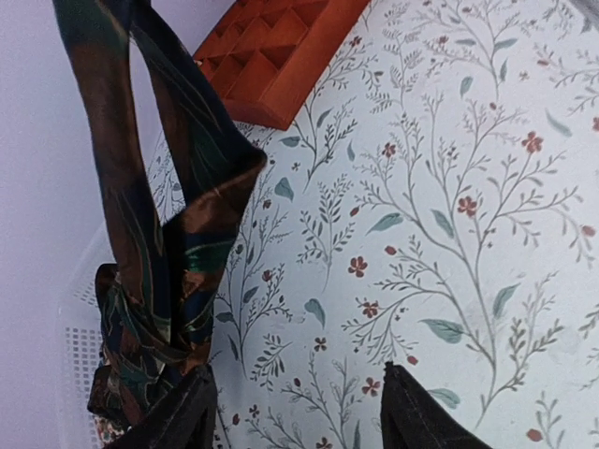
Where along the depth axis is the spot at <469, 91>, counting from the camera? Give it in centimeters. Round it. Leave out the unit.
23
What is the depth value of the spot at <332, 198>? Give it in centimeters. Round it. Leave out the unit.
28
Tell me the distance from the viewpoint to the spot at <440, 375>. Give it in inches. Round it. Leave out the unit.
7
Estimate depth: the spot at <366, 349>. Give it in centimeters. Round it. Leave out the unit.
22
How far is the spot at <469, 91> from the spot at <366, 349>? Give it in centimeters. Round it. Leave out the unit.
23
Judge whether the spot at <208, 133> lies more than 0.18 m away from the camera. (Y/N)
N
